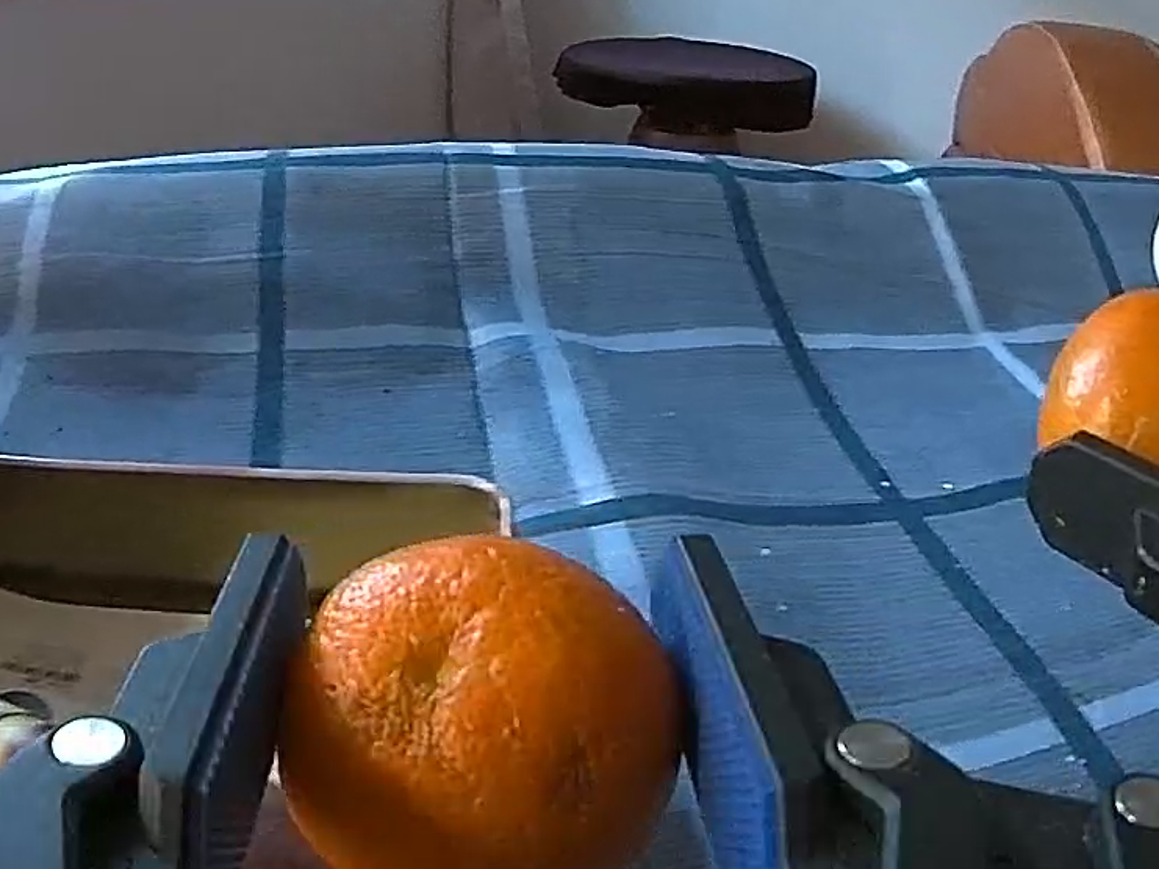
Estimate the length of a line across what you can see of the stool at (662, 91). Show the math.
True size ≈ 58.8 cm
Endpoints: (556, 81), (813, 106)
Size in the image = √((813 - 556)² + (106 - 81)²) = 258 px
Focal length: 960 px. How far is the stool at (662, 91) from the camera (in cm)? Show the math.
Distance = focal length · true size / size in the image = 960 · 58.8 / 258 = 218.8 cm
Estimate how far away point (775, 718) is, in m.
0.080
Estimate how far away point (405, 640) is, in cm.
9.5
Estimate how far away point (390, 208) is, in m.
0.410
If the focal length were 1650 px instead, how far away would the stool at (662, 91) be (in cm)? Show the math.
Distance = focal length · true size / size in the image = 1650 · 58.8 / 258 = 376.0 cm
